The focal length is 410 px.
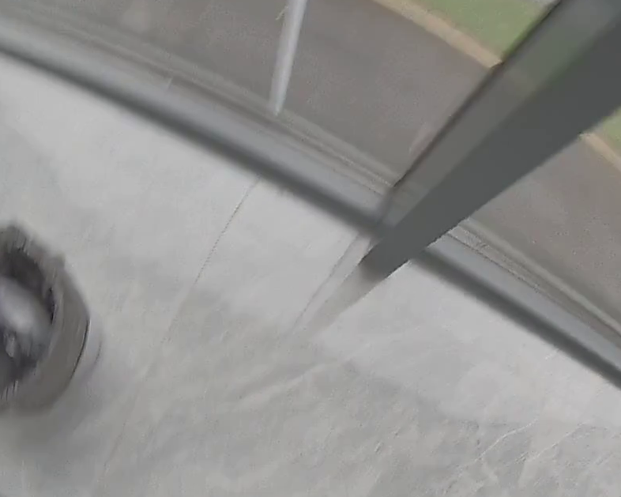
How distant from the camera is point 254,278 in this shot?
790 mm

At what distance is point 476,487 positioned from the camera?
725 millimetres

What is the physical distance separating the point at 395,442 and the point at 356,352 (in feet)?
0.650

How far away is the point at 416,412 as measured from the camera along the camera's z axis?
2.486 feet

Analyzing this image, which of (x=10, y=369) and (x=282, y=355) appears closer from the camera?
(x=10, y=369)

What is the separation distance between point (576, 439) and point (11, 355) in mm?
1184

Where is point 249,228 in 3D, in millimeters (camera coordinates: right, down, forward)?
(-121, -40, 820)

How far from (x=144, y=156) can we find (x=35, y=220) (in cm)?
25.3

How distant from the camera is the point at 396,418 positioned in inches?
29.41

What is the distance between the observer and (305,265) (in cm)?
81.7

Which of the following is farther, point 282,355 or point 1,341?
point 282,355

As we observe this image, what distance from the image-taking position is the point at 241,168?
856mm

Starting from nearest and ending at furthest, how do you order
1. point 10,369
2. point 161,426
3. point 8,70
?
point 10,369, point 161,426, point 8,70

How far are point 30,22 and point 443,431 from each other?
4.258 feet

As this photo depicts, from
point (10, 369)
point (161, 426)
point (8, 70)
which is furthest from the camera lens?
point (8, 70)

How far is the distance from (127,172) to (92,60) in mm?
279

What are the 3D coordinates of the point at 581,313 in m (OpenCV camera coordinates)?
(0.651, 0.134, 0.851)

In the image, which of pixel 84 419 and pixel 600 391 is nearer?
pixel 84 419

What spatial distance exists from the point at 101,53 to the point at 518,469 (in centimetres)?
130.0

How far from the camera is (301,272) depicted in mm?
811

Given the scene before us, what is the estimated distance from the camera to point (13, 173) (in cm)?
77.1

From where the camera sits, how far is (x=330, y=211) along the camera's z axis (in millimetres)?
861

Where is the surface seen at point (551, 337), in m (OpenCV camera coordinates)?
(0.577, 0.197, 0.866)
